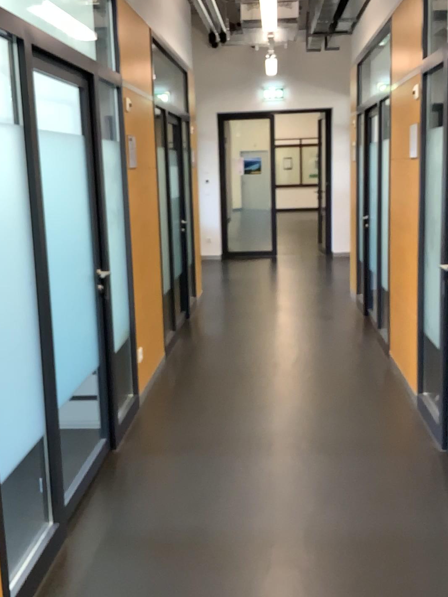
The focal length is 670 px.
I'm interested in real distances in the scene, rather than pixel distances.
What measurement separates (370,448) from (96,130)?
2.26 metres

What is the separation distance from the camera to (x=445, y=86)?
143 inches

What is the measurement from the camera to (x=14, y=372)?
7.98 ft

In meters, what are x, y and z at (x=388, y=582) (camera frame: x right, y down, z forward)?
(0.61, 1.06, 2.56)

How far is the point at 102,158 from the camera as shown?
3534 millimetres

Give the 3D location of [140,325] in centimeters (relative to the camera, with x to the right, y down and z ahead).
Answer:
(-60, 19, 489)

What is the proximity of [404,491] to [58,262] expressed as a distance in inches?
87.2

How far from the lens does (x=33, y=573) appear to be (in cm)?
260

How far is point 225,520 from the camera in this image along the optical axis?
120 inches

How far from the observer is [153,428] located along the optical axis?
13.5 feet

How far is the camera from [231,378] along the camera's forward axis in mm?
4987

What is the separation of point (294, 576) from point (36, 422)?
3.79 ft

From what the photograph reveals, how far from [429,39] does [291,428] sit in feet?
7.63

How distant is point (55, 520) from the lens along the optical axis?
2888 mm

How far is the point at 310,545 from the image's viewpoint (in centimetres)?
282

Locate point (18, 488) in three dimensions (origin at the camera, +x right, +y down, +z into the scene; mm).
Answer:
(-739, 681, 2461)

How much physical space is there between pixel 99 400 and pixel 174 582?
4.49ft
